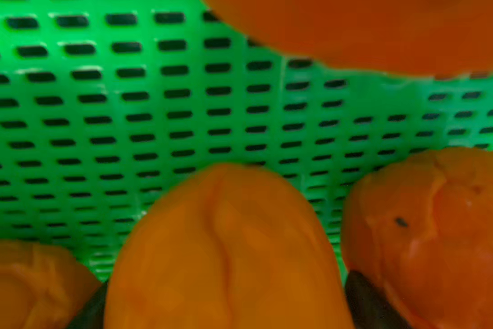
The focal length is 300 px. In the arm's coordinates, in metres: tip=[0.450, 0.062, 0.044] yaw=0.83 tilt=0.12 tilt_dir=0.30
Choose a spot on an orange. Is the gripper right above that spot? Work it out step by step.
Orange: at (228, 326)
Going straight down, the gripper lands at: (222, 226)
Offset right in the image ≈ -0.002 m
Offset up in the image ≈ 0.026 m (measured in the arm's xy plane; from this camera angle, the point appears below the landing spot)
Image right, in the arm's axes = (cos(yaw), sin(yaw)) = (cos(0.83), sin(0.83)) = (0.675, 0.738)
Image up, in the arm's axes = (-sin(yaw), cos(yaw)) = (-0.738, 0.675)
Move = offset right × image right + offset up × image up = -0.002 × (0.675, 0.738) + 0.026 × (-0.738, 0.675) = (-0.021, 0.016) m
Goal = tip + move = (0.450, 0.062) + (-0.021, 0.016) = (0.429, 0.078) m
Distance to move = √((-0.021)² + 0.016²) = 0.026 m
Lined up (within 0.02 m)? 0.026 ≥ 0.02, so no
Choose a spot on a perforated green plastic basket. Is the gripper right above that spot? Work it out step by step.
Perforated green plastic basket: at (21, 79)
Going straight down, the gripper lands at: (222, 226)
Offset right in the image ≈ -0.055 m
Offset up in the image ≈ 0.059 m
Image right, in the arm's axes = (cos(yaw), sin(yaw)) = (cos(0.83), sin(0.83)) = (0.675, 0.738)
Image up, in the arm's axes = (-sin(yaw), cos(yaw)) = (-0.738, 0.675)
Move = offset right × image right + offset up × image up = -0.055 × (0.675, 0.738) + 0.059 × (-0.738, 0.675) = (-0.081, -0.001) m
Goal = tip + move = (0.450, 0.062) + (-0.081, -0.001) = (0.369, 0.061) m
Distance to move = √((-0.081)² + (-0.001)²) = 0.081 m
Lined up (within 0.02 m)? 0.081 ≥ 0.02, so no
